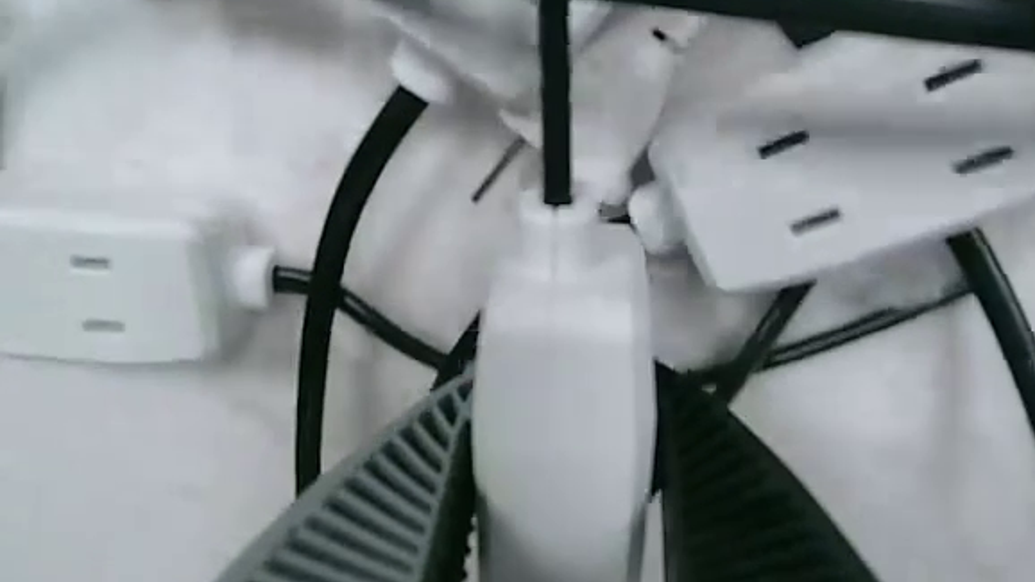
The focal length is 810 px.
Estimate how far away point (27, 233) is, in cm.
13.4
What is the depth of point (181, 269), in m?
0.138
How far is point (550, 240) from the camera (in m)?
0.102
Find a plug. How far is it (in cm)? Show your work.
Pixel: (126, 280)
Edge pixels: (131, 362), (138, 195)
Size in the image = sqrt((138 - 131)**2 + (362 - 195)**2) = 167 px
True size ~ 2.9 cm
Distance = focal length * true size / size in the image = 810 * 2.9 / 167 = 14.1 cm
